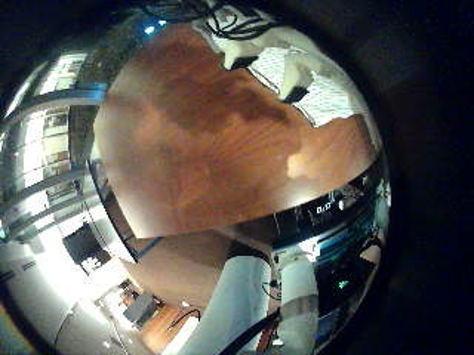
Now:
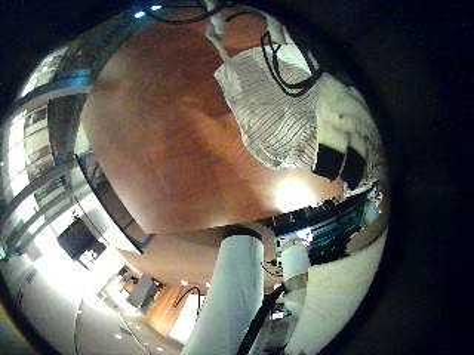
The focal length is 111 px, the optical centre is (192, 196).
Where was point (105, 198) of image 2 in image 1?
[111, 209]
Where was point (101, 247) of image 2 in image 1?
[106, 258]
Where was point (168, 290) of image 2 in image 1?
[167, 311]
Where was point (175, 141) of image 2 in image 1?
[157, 142]
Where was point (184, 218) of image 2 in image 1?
[167, 220]
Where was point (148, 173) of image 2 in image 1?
[138, 175]
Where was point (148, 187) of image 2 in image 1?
[138, 188]
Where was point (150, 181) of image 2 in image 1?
[139, 182]
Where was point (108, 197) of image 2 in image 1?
[118, 208]
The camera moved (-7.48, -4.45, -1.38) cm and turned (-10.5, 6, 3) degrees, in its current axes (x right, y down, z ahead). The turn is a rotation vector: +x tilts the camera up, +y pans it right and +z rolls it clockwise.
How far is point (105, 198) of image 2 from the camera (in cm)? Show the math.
In image 1: (111, 209)
Lens distortion: too large to triangulate
Estimated depth ≈ 193.1 cm
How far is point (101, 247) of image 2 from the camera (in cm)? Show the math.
In image 1: (106, 258)
Lens distortion: too large to triangulate
Estimated depth ≈ 417.1 cm
